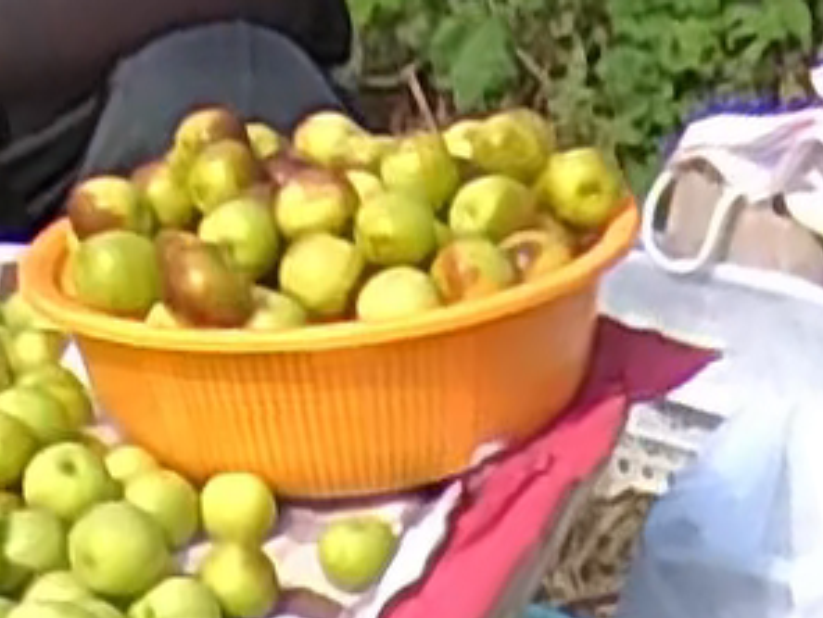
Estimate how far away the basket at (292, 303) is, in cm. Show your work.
Opposite edges: (25, 253), (620, 260)
True size ≈ 25.6 cm
Size in pixels = √((620 - 25)² + (260 - 253)²) = 595 px
Focal length ≈ 1910 px
Distance from the camera = focal length × true size / size in pixels = 1910 × 25.6 / 595 = 82.2 cm
